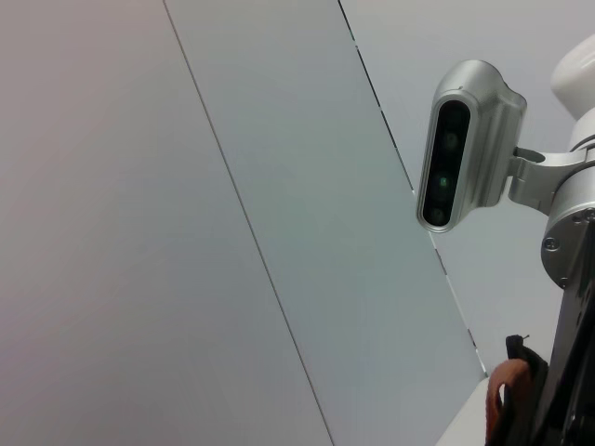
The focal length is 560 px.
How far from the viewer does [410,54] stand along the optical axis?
827mm

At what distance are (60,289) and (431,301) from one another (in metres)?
0.556

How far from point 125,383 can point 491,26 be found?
65.2 cm

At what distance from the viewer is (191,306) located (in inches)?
18.68

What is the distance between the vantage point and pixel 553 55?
0.743 m

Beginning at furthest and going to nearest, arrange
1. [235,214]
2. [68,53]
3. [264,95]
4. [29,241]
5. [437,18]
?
1. [437,18]
2. [264,95]
3. [235,214]
4. [68,53]
5. [29,241]

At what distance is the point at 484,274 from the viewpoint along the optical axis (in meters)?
0.850

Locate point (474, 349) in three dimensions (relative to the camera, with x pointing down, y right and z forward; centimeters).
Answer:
(19.0, 28.0, 87.0)

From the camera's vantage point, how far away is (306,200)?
650 mm

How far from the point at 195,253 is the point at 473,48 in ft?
1.700

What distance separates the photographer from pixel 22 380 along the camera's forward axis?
1.166ft

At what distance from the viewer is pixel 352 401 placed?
0.603 meters

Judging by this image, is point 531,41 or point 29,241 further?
point 531,41

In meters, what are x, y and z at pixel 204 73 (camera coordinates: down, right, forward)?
(-0.155, -0.088, 0.579)

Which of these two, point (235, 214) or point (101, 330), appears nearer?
point (101, 330)

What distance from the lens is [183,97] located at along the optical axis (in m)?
0.544

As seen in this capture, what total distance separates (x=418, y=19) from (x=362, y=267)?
0.375m

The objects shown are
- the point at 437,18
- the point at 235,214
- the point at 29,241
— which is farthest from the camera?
the point at 437,18

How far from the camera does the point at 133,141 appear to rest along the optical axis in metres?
0.480

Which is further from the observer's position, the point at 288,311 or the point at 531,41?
the point at 531,41

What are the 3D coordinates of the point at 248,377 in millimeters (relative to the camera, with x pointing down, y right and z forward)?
(134, -38, 500)

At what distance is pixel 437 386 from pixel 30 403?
53.9 cm

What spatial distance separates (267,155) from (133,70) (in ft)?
0.562
